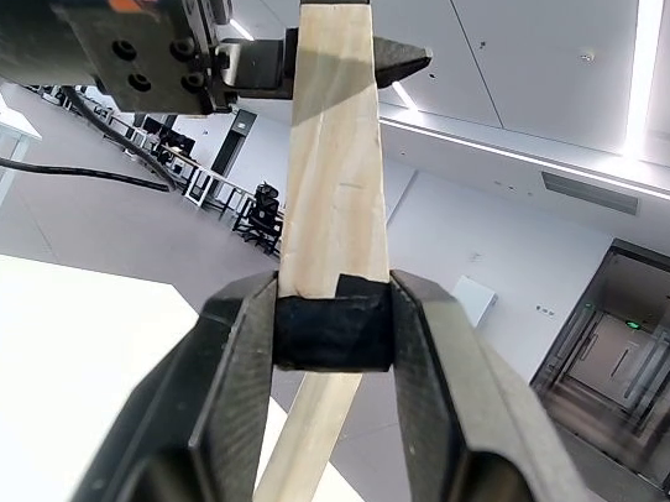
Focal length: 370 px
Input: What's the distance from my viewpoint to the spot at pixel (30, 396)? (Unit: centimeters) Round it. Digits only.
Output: 38
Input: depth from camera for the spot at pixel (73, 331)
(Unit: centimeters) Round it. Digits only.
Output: 52
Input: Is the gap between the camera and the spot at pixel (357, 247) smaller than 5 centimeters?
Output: nope
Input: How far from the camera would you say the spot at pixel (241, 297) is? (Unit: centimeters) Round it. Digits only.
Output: 8
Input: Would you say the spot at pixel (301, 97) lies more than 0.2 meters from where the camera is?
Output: nope
